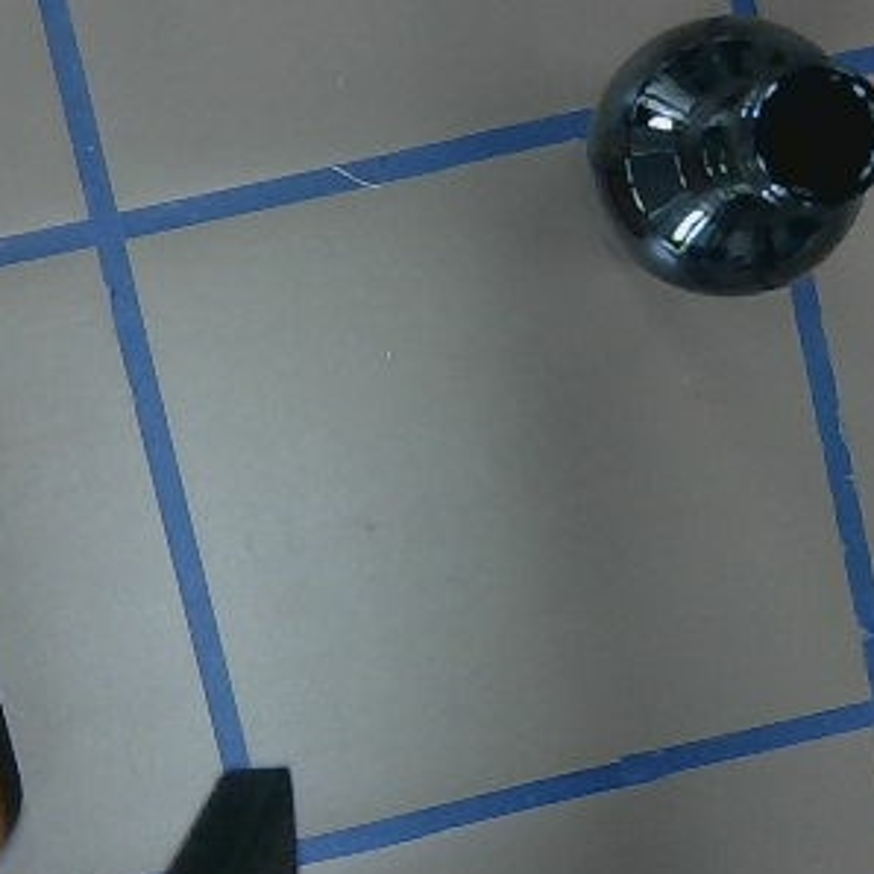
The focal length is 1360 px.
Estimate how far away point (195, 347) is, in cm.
49.2
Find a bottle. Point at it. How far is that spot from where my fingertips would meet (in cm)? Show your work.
Where the fingertips would meet: pixel (699, 798), depth ≈ 16.0 cm
Bottle: pixel (734, 145), depth ≈ 25.9 cm
Forward = object depth − fingertip depth = 25.9 − 16.0 = 9.9 cm
Right of the fingertips ≈ 1.4 cm
Down from the fingertips ≈ -8.9 cm
Straight-line distance = √(forward² + right² + down²) = √(9.9² + 1.4² + (-8.9)²) = 13.4 cm
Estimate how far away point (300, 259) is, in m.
0.49
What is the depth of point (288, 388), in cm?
49.5
